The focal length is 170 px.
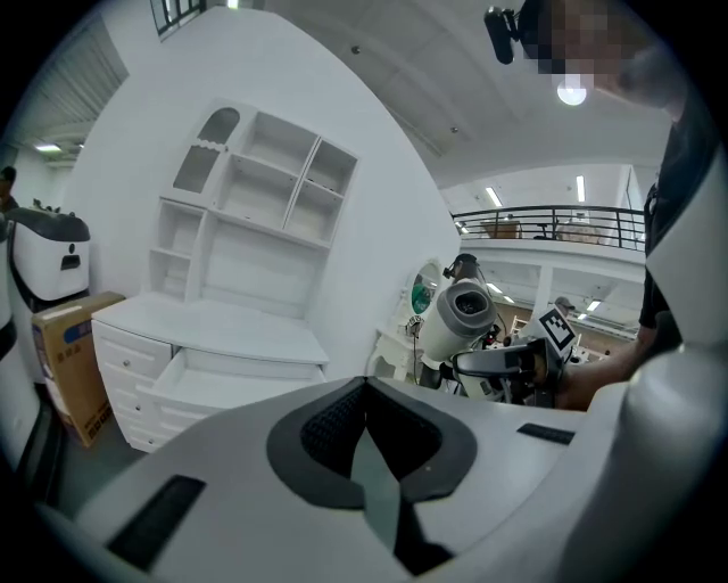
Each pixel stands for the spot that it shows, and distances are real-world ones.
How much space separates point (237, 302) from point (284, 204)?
2.319 feet

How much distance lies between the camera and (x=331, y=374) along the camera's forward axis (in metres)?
1.429

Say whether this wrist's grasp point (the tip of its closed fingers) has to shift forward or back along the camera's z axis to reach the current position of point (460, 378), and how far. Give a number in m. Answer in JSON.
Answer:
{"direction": "forward", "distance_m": 0.090}

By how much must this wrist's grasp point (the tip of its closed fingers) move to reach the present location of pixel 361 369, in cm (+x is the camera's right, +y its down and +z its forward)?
(-3.1, 70.5, 149.1)

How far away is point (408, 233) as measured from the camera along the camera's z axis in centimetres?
160.2

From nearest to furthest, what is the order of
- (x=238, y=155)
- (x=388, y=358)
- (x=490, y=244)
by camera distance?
(x=238, y=155)
(x=388, y=358)
(x=490, y=244)

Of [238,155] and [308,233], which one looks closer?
[238,155]

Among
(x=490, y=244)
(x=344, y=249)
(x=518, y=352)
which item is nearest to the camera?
(x=518, y=352)

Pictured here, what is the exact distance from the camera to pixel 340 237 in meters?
1.257

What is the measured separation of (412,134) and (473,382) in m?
6.177

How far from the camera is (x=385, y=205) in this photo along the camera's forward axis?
140.7cm

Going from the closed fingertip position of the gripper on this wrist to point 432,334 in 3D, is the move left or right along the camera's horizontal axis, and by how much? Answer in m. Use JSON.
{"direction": "right", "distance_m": 0.082}

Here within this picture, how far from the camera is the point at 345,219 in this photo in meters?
1.247

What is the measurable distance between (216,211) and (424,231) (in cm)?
175.8

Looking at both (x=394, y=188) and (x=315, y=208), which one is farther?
(x=394, y=188)

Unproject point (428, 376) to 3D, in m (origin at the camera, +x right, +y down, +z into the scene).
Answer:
(0.448, 0.584, 1.083)

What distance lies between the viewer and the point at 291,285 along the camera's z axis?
112.6 cm

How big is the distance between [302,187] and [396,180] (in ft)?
3.073

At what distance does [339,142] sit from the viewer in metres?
1.083

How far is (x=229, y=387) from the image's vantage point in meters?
0.475

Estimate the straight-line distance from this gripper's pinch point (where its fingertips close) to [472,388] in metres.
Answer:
0.163

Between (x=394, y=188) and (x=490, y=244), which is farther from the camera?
(x=490, y=244)

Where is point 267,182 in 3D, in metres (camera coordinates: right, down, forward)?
(-0.614, -0.704, 0.912)

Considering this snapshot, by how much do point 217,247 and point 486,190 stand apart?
21.395ft

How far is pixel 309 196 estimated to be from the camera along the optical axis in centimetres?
102.4

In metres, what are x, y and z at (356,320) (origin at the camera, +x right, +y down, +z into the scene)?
(-0.060, 0.245, 1.469)

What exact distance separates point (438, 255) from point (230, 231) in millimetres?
1983
